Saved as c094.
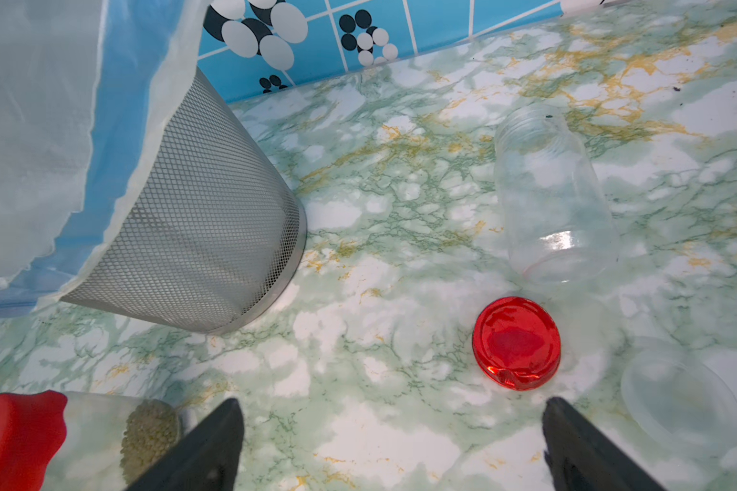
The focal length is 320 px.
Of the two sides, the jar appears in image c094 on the left.
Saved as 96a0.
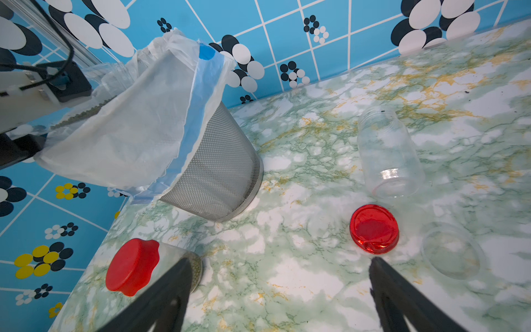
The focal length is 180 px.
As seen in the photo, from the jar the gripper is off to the left.
